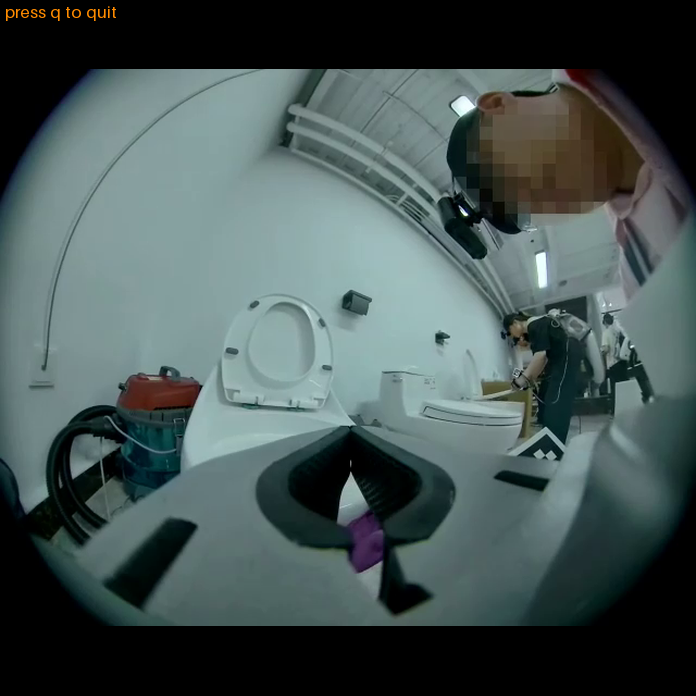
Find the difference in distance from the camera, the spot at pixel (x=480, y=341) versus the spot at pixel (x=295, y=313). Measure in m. 1.787
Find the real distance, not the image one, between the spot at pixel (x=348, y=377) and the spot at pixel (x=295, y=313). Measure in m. 0.582
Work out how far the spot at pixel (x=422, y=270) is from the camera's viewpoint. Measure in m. 1.701
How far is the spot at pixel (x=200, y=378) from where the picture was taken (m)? 0.629
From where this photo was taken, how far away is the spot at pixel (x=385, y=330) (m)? 1.272
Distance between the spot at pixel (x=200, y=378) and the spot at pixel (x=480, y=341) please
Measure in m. 3.503
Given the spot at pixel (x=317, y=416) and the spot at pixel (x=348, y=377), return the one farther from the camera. spot at pixel (x=348, y=377)
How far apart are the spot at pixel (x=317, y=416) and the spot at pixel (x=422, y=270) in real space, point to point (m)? 1.898
